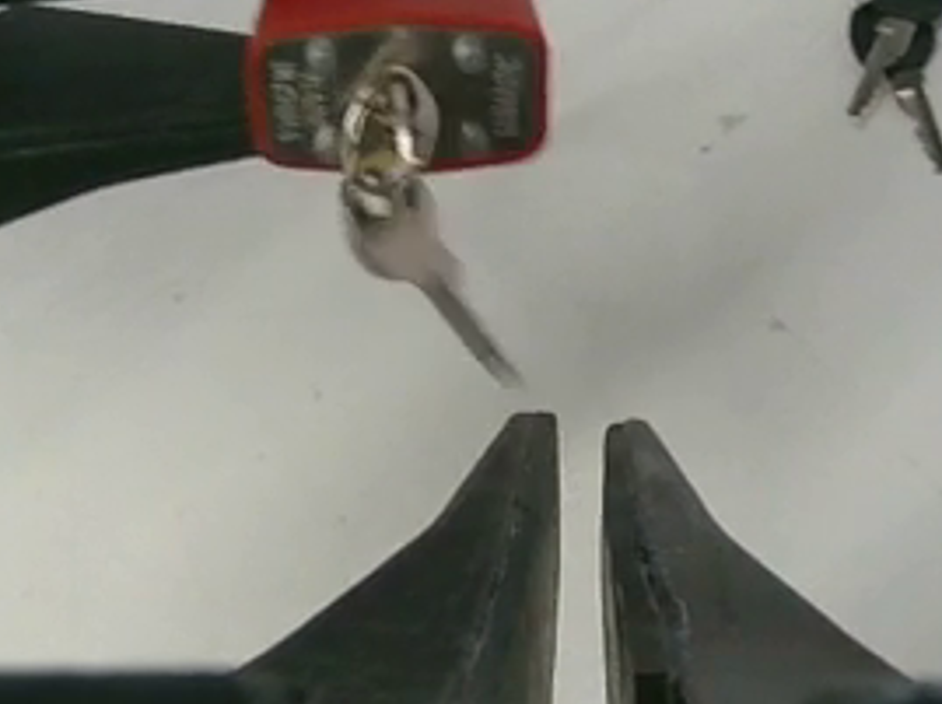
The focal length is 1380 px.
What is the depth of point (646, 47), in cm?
38.9
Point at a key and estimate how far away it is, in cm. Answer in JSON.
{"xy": [390, 218], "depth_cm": 14.7}
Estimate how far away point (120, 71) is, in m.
0.175
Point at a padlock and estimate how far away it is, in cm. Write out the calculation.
Position in the image: (428, 15)
Edge pixels: (250, 56), (544, 56)
Span in pixels = 544 - 250 = 294 px
Actual span ≈ 3.2 cm
Depth = focal length × actual span / span in pixels = 1380 × 3.2 / 294 = 15.0 cm
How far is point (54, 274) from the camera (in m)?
0.412
